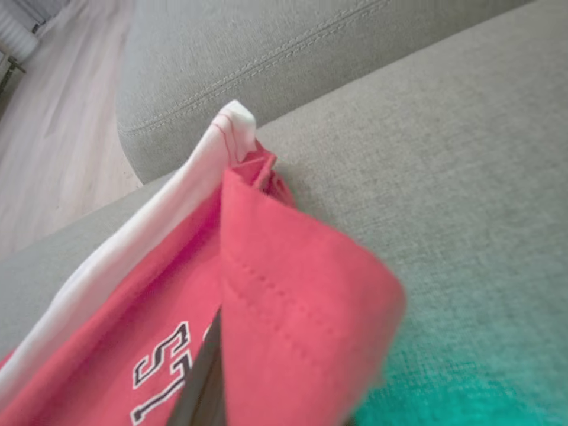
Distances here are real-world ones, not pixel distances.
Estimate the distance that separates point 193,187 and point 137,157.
Point 193,187 and point 137,157 sit about 26.2 cm from each other.

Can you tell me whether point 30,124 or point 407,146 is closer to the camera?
Of point 407,146 and point 30,124, the one nearer the lens is point 407,146.

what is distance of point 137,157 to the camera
The camera is separated from point 137,157 by 32.7 cm.

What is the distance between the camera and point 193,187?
The distance between the camera and point 193,187 comes out to 10.8 cm.

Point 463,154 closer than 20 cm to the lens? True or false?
True.

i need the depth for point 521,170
The z-distance from the camera to point 521,170 is 9.2 cm.

